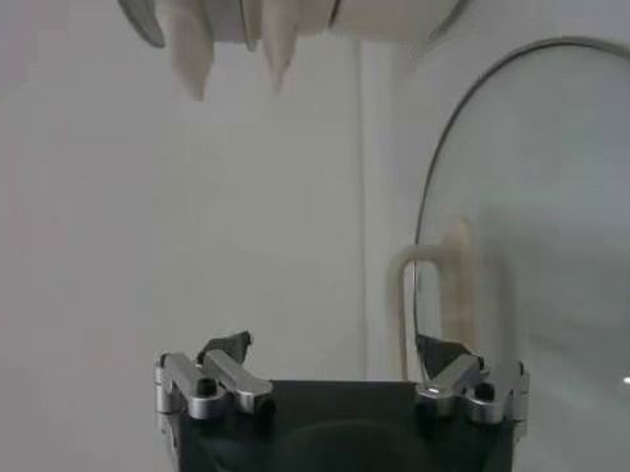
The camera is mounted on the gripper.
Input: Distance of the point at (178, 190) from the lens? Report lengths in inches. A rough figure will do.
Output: 24 inches
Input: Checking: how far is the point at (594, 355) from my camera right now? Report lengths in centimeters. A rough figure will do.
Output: 18 centimeters
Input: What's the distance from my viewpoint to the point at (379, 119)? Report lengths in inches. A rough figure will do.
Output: 20 inches
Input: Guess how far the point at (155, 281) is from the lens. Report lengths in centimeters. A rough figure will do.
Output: 59 centimeters
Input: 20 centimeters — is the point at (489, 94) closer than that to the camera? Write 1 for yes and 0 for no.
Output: 0
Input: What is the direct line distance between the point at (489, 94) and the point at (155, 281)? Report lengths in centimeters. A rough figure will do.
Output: 50 centimeters
